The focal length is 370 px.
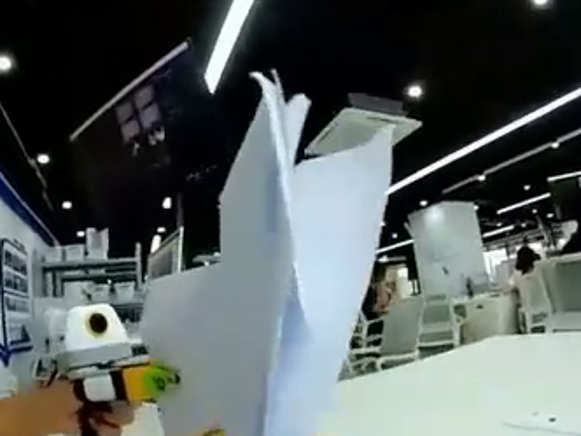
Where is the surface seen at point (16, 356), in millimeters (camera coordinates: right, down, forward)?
(-2722, 1314, 2729)

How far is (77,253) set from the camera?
4.56 metres

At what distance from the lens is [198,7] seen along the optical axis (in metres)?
2.24

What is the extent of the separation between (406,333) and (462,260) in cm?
399.8

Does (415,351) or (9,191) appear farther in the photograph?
(9,191)

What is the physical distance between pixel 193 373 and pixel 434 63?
11.681 ft

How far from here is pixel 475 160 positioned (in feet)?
17.24

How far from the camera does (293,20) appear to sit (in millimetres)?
2504

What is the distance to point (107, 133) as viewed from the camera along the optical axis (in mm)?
1004

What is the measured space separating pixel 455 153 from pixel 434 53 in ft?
6.04

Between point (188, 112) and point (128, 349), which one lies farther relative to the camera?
point (188, 112)

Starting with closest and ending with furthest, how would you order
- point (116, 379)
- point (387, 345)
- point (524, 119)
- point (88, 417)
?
point (116, 379) < point (88, 417) < point (387, 345) < point (524, 119)

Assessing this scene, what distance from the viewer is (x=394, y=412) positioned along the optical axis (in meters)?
0.48

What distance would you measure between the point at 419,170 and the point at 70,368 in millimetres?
5111

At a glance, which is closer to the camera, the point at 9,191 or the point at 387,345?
the point at 387,345

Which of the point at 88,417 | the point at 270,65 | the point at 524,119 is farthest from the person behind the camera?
the point at 524,119

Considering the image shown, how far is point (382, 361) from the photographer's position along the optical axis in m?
2.02

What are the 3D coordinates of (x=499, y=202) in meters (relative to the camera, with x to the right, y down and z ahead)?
(3.997, -0.414, 6.228)

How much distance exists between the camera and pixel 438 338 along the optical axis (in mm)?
3149

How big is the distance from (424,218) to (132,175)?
561.6 cm

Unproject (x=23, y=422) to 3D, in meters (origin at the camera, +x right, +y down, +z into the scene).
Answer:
(-0.313, 0.235, 0.298)

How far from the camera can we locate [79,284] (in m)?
4.82

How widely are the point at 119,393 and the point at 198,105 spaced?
0.74 m
